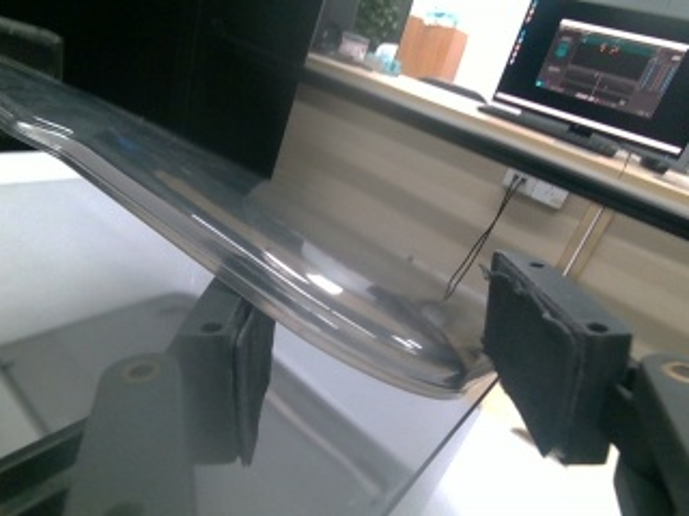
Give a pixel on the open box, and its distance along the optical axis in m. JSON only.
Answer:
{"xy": [13, 312], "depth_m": 0.260}

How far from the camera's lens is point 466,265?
1456mm

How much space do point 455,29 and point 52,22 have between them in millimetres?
2999

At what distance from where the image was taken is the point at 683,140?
1351 millimetres

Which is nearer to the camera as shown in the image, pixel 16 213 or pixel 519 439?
pixel 16 213

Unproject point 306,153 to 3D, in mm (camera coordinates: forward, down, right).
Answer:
(1695, -379, -137)

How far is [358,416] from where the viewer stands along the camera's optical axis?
283 mm

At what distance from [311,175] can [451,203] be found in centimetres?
54.4

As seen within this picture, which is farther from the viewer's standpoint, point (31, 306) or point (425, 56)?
point (425, 56)

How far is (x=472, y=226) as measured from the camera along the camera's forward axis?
4.631 ft

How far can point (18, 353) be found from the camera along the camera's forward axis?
26.3 centimetres

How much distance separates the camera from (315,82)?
120.9cm

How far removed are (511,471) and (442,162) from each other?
1227mm

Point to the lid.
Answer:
(184,203)

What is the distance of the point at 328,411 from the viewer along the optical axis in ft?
0.941

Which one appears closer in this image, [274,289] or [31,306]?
[274,289]

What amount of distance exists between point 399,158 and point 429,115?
0.438m

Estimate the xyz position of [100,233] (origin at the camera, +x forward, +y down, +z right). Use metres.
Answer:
(0.276, -0.015, -0.146)

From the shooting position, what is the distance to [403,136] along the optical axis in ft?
4.822
